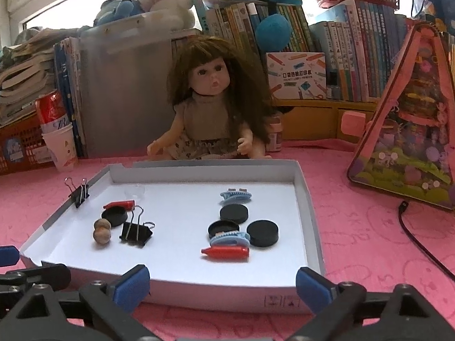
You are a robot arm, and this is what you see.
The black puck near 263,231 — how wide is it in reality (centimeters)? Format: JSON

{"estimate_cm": 3.0}

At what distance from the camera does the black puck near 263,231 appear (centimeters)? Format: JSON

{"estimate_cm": 26.2}

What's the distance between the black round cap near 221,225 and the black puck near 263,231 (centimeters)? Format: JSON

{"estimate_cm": 5.0}

